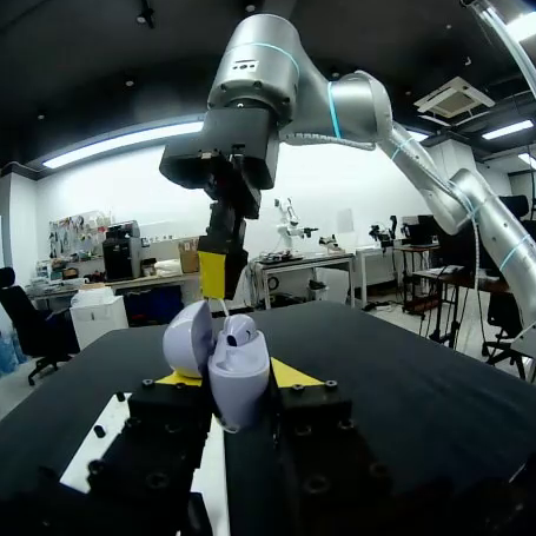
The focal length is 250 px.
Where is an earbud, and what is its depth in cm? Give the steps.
Position in the image: (240, 330)
Edges: (235, 314), (243, 344)
Apparent size = √((243 - 235)² + (344 - 314)²) = 31 px
Actual size ≈ 1.4 cm
Depth = focal length · actual size / apparent size = 250 · 1.4 / 31 = 11.3 cm
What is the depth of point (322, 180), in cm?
315.9
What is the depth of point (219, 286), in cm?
19.3
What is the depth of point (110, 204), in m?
2.928
